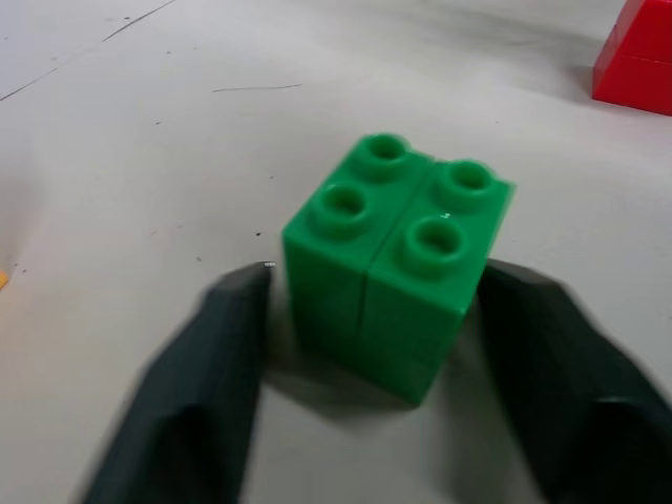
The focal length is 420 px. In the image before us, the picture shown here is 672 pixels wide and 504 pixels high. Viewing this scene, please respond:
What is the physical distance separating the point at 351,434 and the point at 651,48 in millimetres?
162

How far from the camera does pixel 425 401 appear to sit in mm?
87

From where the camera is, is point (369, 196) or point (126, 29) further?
point (126, 29)

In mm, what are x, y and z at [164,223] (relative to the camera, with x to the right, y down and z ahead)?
(-51, -9, 123)

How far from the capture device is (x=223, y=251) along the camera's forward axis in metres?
0.114

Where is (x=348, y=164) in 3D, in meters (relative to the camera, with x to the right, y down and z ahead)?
(0.003, -0.018, 0.084)

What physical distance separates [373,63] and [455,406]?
153mm

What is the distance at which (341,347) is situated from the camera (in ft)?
0.290

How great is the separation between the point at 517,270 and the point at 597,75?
0.405 feet

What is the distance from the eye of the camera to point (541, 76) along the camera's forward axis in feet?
0.586

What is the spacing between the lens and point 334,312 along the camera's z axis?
8.1cm

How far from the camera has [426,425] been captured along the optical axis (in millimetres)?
84

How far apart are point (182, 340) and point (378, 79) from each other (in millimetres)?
143

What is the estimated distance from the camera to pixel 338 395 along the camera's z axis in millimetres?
88

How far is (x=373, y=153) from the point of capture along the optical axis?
86 mm

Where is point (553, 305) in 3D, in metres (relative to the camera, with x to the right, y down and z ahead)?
(0.042, 0.010, 0.080)

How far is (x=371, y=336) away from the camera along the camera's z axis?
3.15 inches

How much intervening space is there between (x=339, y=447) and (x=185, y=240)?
70 millimetres

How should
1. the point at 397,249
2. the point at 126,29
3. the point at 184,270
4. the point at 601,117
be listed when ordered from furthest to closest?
the point at 126,29
the point at 601,117
the point at 184,270
the point at 397,249

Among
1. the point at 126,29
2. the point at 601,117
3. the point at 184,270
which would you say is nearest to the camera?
the point at 184,270

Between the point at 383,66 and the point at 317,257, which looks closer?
the point at 317,257

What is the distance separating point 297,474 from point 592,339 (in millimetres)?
59

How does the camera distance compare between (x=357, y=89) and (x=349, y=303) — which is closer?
(x=349, y=303)
